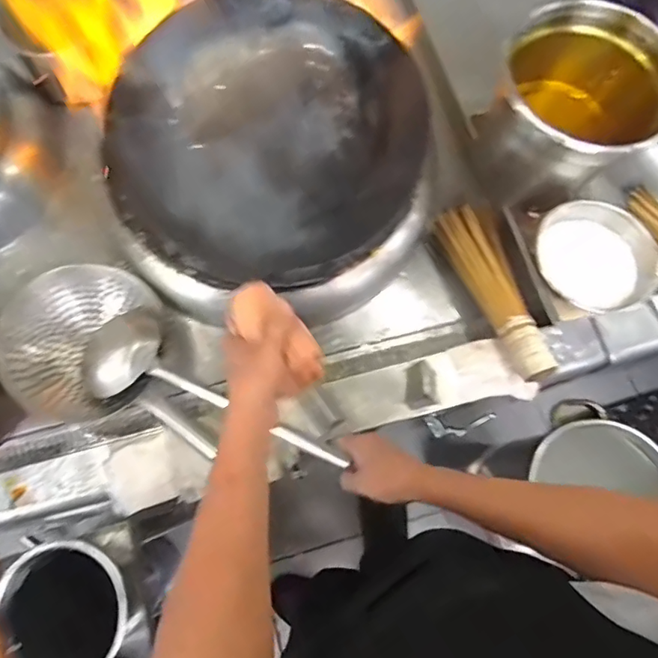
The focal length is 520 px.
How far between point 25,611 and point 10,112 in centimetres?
77.3

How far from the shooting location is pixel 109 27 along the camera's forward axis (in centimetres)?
70.0

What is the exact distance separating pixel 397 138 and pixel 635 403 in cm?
132.6

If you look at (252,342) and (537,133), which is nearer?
(252,342)

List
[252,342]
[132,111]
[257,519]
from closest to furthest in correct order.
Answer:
[257,519], [252,342], [132,111]

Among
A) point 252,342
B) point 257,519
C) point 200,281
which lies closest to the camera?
point 257,519

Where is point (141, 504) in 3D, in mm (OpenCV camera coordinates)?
(-265, 247, 706)

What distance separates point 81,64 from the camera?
0.686 metres

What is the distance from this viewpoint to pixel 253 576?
0.396 m

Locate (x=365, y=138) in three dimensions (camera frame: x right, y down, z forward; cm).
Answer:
(5.2, -28.8, 79.7)

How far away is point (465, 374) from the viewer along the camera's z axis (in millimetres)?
805

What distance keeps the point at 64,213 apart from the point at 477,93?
2.490 feet

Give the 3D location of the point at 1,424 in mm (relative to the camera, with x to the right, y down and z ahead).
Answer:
(-567, 165, 847)

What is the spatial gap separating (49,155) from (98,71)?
0.289 m

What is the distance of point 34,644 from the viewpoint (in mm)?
641

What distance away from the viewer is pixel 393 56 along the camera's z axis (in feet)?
2.491

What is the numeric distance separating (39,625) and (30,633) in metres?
0.017

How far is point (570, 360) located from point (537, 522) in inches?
16.00

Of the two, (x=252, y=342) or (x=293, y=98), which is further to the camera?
(x=293, y=98)

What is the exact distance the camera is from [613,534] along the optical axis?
45.0cm

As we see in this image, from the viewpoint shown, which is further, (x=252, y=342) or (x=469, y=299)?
(x=469, y=299)

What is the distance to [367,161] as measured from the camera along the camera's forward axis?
811mm

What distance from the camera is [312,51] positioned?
78.4cm
